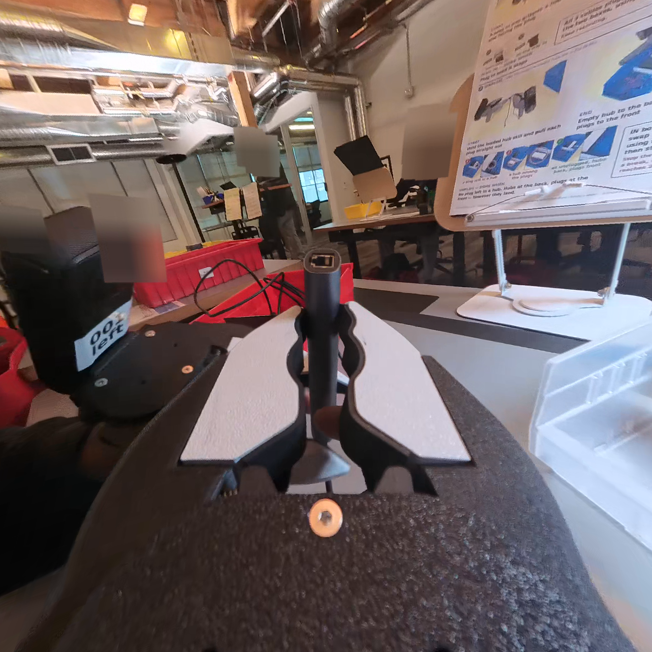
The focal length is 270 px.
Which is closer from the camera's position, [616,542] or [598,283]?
[616,542]

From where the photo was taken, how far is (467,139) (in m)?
0.432

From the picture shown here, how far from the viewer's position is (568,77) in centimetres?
34.0

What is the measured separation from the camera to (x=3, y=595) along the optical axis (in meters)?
0.226

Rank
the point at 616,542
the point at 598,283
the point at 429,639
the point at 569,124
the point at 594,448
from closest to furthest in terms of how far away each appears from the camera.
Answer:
the point at 429,639, the point at 616,542, the point at 594,448, the point at 569,124, the point at 598,283

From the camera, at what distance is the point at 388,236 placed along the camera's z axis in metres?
1.995

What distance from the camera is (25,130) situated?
411.4 cm

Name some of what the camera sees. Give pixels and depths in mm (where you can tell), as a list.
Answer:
- hub (319, 282): 110 mm
- clear plastic box (599, 423)

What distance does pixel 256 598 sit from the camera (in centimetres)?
4.1

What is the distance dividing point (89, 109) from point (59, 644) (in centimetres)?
643.2

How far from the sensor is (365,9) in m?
3.340

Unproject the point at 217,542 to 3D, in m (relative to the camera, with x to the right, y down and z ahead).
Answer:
(-0.018, 0.037, 0.046)

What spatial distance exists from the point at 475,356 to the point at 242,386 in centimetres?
37.8

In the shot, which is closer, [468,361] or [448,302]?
[468,361]

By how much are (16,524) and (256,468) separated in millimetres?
287

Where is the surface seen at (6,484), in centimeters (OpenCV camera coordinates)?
(-22.9, 11.4, 19.6)

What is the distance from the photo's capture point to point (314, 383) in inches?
5.51

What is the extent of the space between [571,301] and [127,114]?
644.2 centimetres
